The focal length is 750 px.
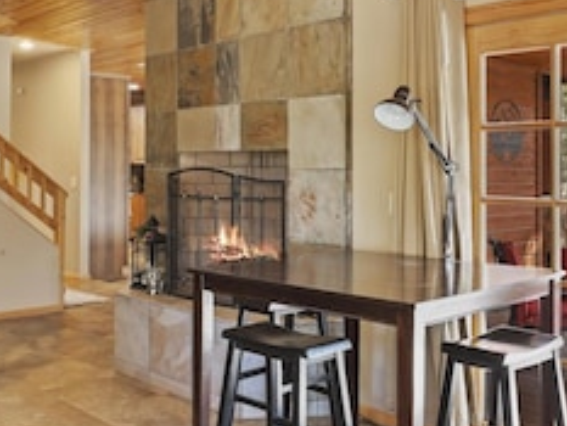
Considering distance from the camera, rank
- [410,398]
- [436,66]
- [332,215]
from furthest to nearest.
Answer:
[332,215]
[436,66]
[410,398]

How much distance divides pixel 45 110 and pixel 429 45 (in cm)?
694

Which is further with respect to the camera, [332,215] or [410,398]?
[332,215]

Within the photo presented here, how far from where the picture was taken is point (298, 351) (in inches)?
105

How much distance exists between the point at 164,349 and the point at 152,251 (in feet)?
2.62

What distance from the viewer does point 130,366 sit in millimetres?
4897

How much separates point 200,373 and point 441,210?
4.55 feet

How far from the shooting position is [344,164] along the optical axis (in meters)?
4.24

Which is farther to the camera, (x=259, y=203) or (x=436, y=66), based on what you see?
(x=259, y=203)

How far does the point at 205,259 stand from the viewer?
16.8 feet

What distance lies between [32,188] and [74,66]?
7.56 feet

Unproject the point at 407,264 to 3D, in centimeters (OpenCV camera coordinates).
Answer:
(54, 22, 343)

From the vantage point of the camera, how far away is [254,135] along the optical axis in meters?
4.69

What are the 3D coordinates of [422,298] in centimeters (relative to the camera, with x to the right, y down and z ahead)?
(43, 27, 249)

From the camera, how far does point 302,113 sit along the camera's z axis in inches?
174

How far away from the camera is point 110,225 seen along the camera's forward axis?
9.31 meters

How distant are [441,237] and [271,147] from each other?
1369 millimetres

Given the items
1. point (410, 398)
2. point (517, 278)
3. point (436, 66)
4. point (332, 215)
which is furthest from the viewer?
point (332, 215)

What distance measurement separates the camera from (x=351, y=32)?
13.7ft

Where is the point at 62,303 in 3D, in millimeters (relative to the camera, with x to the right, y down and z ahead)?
(-2200, 884, 7235)

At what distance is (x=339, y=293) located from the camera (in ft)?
8.54

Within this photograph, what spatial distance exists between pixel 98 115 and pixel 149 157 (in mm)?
3948

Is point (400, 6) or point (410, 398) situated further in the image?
point (400, 6)
